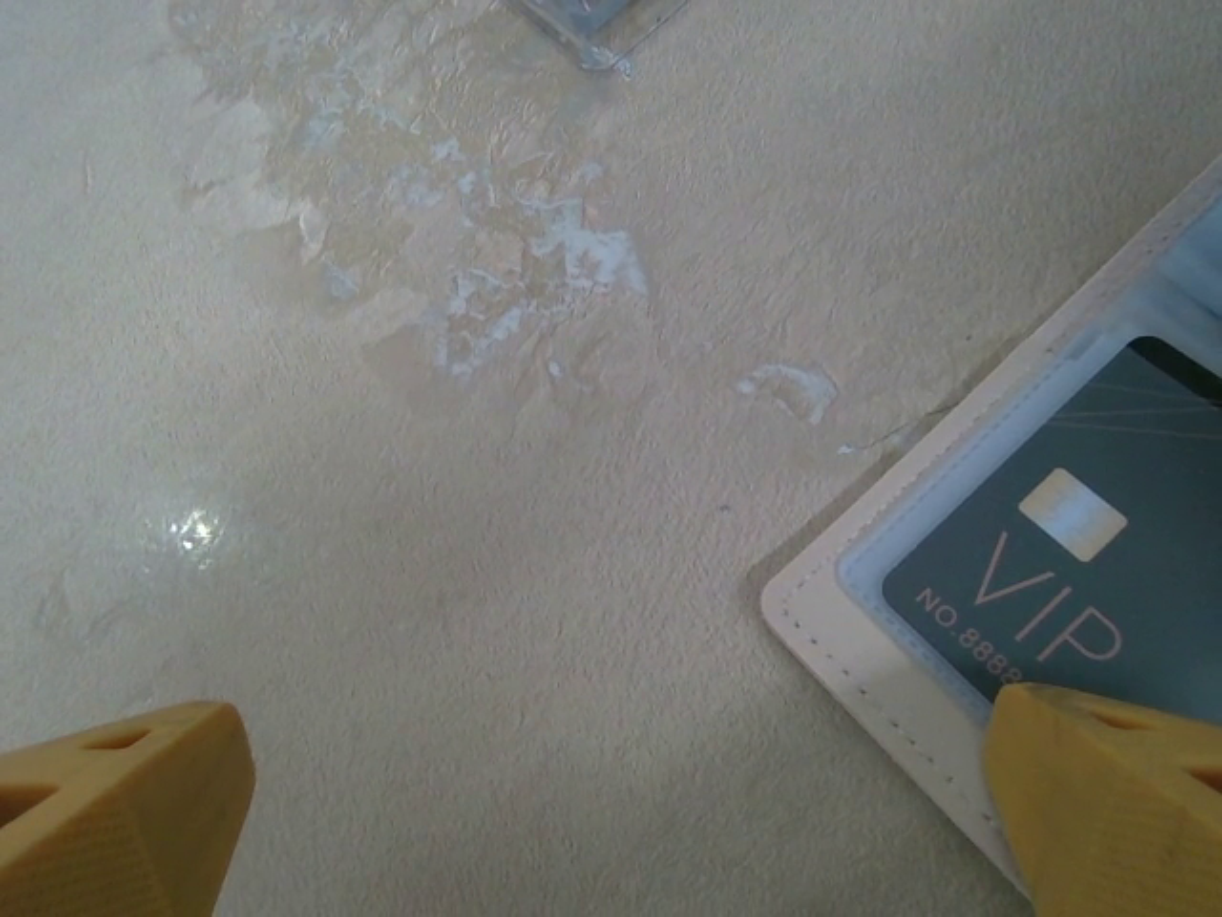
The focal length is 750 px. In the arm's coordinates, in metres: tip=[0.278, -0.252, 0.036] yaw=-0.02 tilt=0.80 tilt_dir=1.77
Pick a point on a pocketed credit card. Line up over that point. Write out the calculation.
Pocketed credit card: at (1072, 574)
Going straight down, the gripper lands at: (637, 721)
Offset right in the picture ≈ 0.061 m
Offset up in the picture ≈ 0.019 m
Picture right, in the arm's axes = (cos(yaw), sin(yaw)) = (cos(-0.02), sin(-0.02)) = (1.000, -0.020)
Picture up, in the arm's axes = (-sin(yaw), cos(yaw)) = (0.020, 1.000)
Move = offset right · picture right + offset up · picture up = 0.061 · (1.000, -0.020) + 0.019 · (0.020, 1.000) = (0.061, 0.018) m
Target = tip + move = (0.278, -0.252) + (0.061, 0.018) = (0.339, -0.234) m
Distance to move = √(0.061² + 0.018²) = 0.064 m
Already lined up (within 0.02 m)? 0.064 ≥ 0.02, so no
